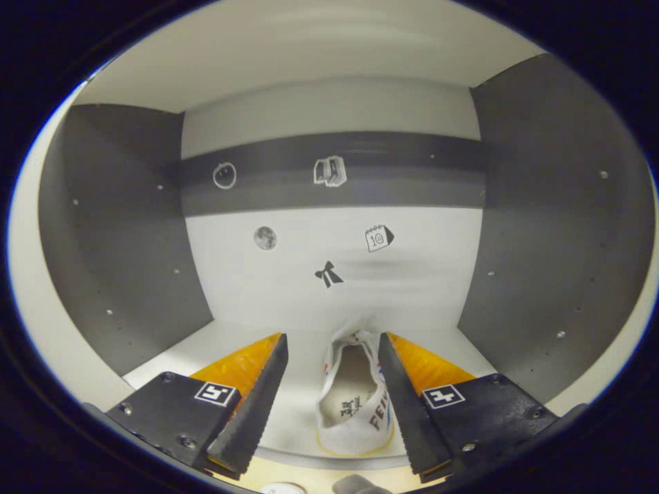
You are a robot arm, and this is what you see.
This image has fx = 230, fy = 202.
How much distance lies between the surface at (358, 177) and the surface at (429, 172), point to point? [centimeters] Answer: 10.5 centimetres.
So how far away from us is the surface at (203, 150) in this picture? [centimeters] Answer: 30.1 centimetres.
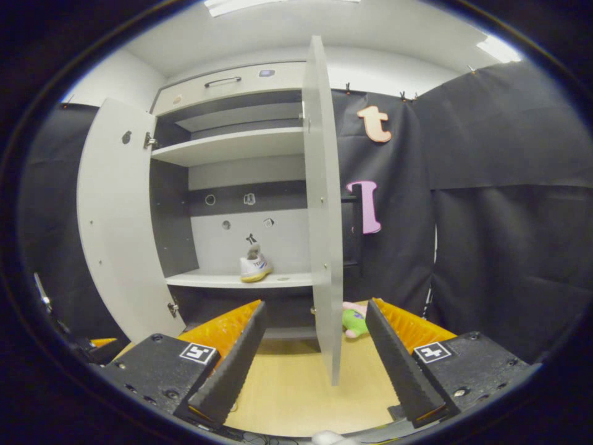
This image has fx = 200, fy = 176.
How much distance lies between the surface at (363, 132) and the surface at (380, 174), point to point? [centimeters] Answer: 29.2 centimetres.
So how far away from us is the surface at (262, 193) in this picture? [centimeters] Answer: 76.9 centimetres.
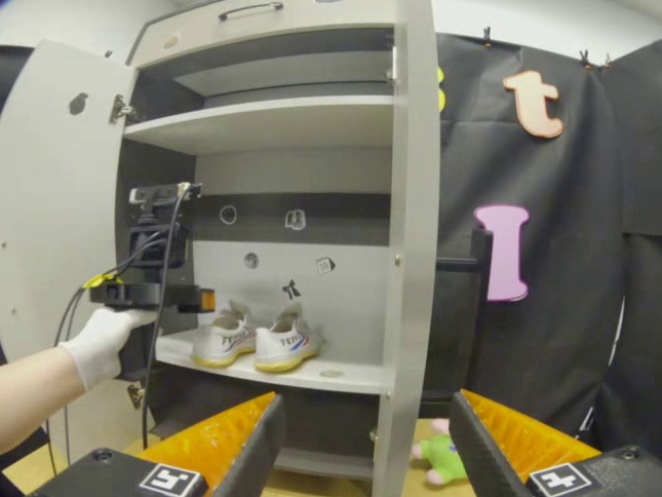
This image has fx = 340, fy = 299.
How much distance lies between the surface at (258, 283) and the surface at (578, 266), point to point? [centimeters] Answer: 91.2 centimetres.
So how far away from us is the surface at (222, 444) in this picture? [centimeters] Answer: 9.4 centimetres.
